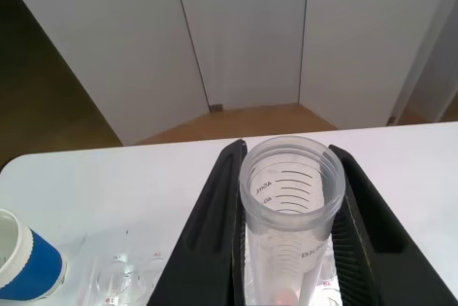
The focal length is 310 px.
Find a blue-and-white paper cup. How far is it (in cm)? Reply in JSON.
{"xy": [6, 264], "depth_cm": 26.1}
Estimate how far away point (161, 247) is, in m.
0.354
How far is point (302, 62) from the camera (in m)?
1.212
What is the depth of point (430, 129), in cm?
41.4
